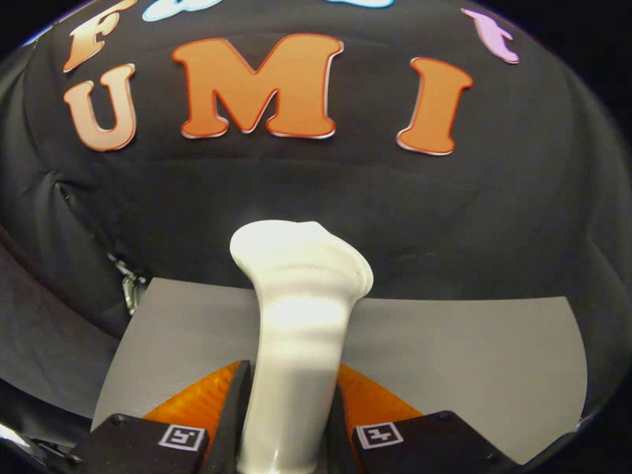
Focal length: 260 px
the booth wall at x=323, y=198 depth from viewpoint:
0.720 m
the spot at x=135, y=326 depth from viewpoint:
0.158 m
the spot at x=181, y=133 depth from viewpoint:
0.549 m
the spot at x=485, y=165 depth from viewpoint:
0.633 m
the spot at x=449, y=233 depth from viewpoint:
0.796 m
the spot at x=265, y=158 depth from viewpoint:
0.633 m
